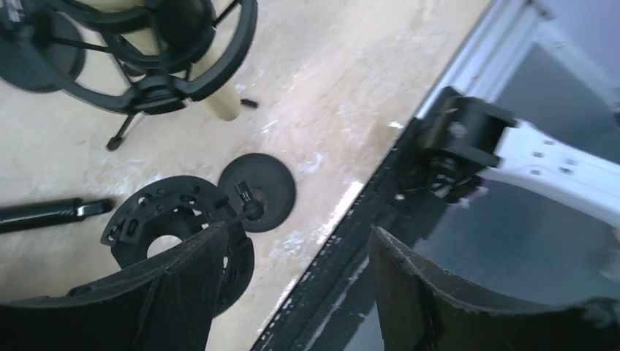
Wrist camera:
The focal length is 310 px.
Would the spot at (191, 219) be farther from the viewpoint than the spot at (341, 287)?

No

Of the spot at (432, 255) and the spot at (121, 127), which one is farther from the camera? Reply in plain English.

The spot at (432, 255) is deeper.

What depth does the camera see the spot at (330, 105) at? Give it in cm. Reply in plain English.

Its depth is about 45.7 cm.

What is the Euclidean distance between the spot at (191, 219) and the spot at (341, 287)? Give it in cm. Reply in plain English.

About 28.2 cm apart.

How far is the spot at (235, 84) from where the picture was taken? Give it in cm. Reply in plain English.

Roughly 43.5 cm from the viewpoint.

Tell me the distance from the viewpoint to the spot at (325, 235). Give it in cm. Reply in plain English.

The depth is 45.9 cm.

